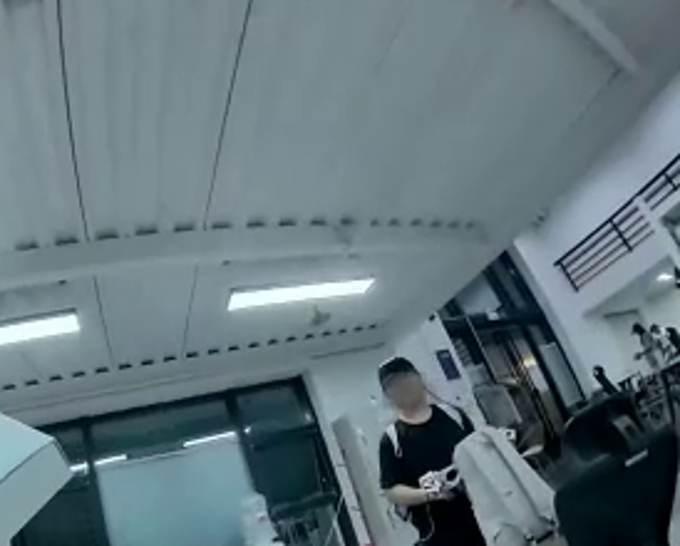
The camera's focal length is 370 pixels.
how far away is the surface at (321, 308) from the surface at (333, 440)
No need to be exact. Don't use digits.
One hundred eighty-three centimetres
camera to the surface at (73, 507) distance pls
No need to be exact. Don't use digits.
Three hundred eight centimetres
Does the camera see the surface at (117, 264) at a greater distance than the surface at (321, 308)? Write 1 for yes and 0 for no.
0
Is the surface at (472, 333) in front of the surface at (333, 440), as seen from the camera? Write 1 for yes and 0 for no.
0
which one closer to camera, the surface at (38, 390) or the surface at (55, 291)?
The surface at (55, 291)
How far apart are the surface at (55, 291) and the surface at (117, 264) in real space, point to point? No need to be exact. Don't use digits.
Eighty centimetres
